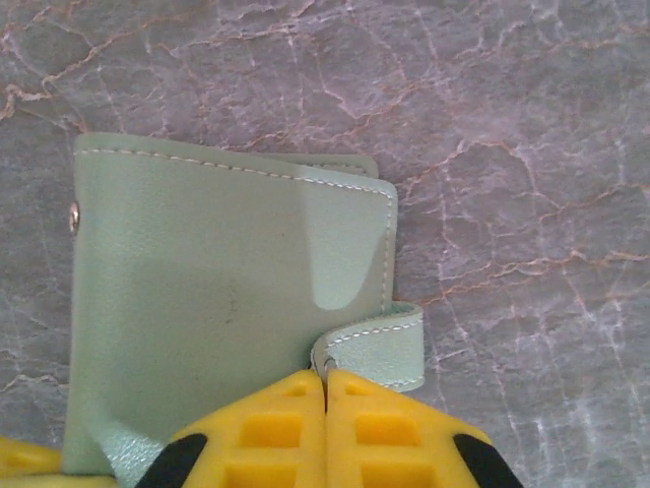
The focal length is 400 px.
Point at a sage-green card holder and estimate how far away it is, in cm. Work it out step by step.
Position in the image: (219, 259)
Opposite edges: (73, 302), (390, 313)
Apparent size = √((390 - 73)² + (313 - 302)²) = 317 px
Real size ≈ 7.5 cm
Depth = focal length · real size / apparent size = 400 · 7.5 / 317 = 9.5 cm
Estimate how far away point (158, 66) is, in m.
0.12
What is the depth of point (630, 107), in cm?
10.6
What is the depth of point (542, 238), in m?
0.11
